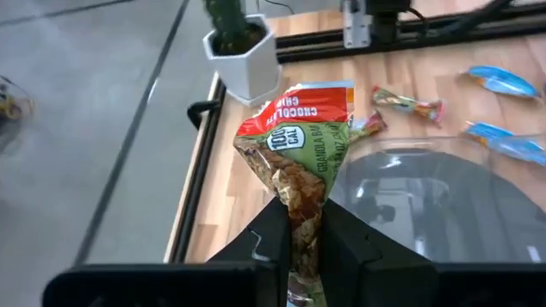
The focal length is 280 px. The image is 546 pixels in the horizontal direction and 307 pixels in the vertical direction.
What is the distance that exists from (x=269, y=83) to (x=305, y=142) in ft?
1.835

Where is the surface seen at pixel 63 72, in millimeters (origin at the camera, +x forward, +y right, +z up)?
(2760, -2077, 802)

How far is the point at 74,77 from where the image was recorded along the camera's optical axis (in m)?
2.664

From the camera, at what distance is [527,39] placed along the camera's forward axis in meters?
0.559

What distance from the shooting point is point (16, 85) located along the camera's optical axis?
2.781 meters

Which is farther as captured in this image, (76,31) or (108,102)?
(76,31)

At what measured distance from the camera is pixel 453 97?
1.739ft

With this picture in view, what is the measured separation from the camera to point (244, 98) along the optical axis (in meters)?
0.641

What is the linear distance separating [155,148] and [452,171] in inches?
71.60

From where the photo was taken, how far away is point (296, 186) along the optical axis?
8.6cm

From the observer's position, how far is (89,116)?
2.290 metres

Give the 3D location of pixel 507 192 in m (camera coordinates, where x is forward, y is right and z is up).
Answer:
(0.418, 0.359, -0.059)

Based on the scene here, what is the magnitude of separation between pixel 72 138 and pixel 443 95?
2517 millimetres

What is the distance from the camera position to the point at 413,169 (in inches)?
18.65

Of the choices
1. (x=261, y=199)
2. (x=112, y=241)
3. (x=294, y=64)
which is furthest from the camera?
(x=112, y=241)

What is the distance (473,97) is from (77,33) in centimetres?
387.3

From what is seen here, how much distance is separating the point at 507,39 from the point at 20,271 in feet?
7.954

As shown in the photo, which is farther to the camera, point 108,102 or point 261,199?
point 108,102

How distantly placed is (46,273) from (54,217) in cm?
37.3

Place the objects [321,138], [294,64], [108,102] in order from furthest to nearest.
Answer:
[108,102], [294,64], [321,138]

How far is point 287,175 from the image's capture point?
8.7 cm

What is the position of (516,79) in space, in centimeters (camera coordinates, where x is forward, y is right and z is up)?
(50.0, 44.3, 13.5)

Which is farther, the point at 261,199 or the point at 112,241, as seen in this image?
the point at 112,241
